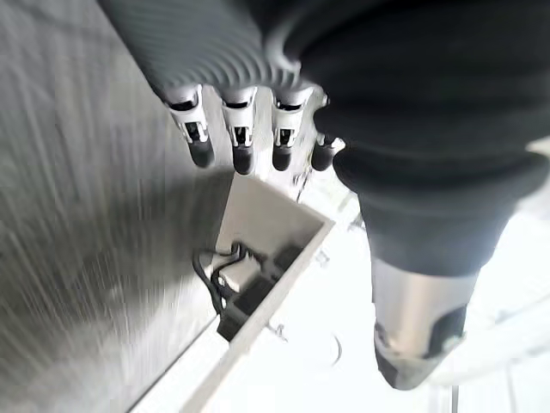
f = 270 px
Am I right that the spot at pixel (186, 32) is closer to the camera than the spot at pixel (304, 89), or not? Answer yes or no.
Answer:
yes
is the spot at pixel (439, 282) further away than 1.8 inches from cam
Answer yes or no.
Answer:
yes
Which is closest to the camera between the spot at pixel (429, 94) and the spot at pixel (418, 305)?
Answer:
the spot at pixel (429, 94)
